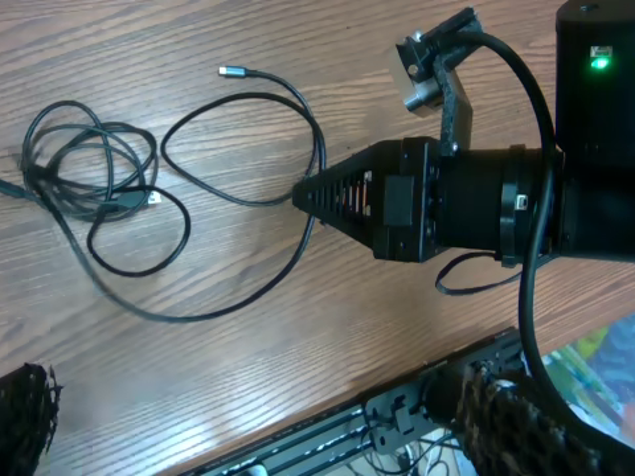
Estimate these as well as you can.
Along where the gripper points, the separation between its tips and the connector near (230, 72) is 0.44 m.
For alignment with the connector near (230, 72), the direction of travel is left.
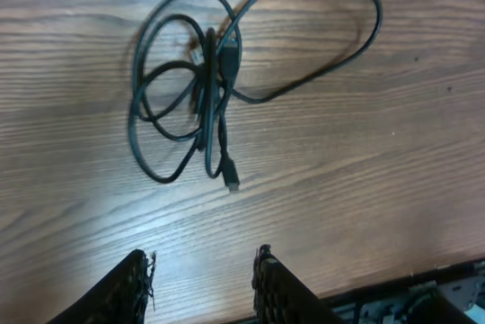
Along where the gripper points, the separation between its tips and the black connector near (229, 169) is 0.19 m.
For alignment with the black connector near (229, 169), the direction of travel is right.
